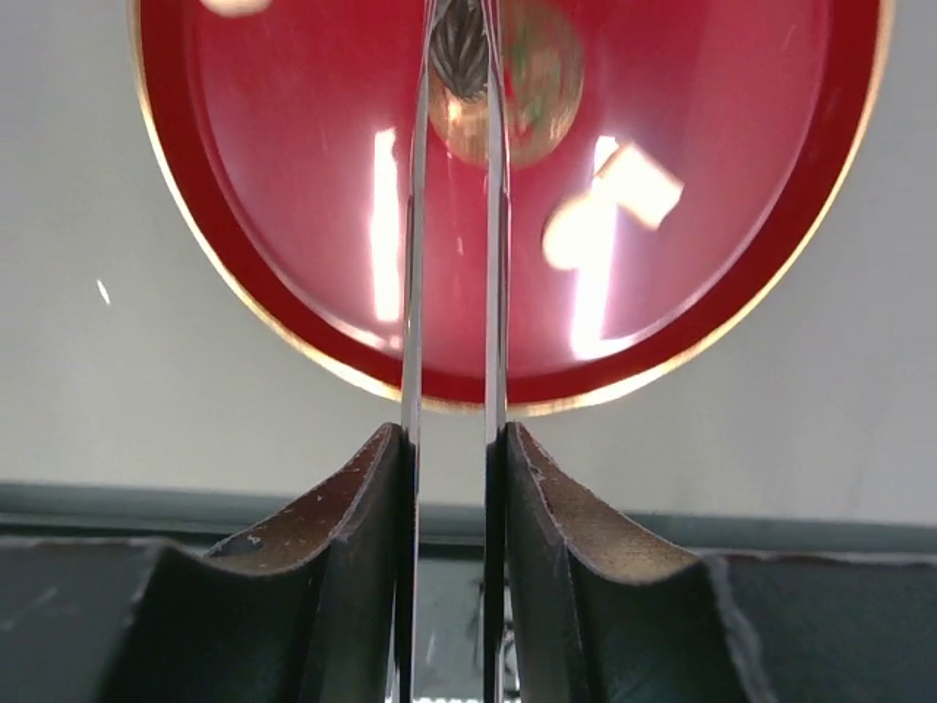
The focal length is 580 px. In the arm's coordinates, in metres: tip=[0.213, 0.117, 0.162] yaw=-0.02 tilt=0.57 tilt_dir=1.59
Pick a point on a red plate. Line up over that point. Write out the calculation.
Red plate: at (721, 110)
Spot straight below the gripper: (464, 307)
Error right in the image ≈ 0.116 m
Error up in the image ≈ 0.093 m
Image right, in the arm's axes = (cos(yaw), sin(yaw)) = (cos(-0.02), sin(-0.02)) = (1.000, -0.020)
Image up, in the arm's axes = (-sin(yaw), cos(yaw)) = (0.020, 1.000)
Move = error right × image right + error up × image up = 0.116 × (1.000, -0.020) + 0.093 × (0.020, 1.000) = (0.118, 0.091) m
Goal = tip + move = (0.213, 0.117) + (0.118, 0.091) = (0.331, 0.208) m
Length of the move = √(0.118² + 0.091²) = 0.149 m
Lined up already (within 0.02 m)? 0.149 ≥ 0.02, so no
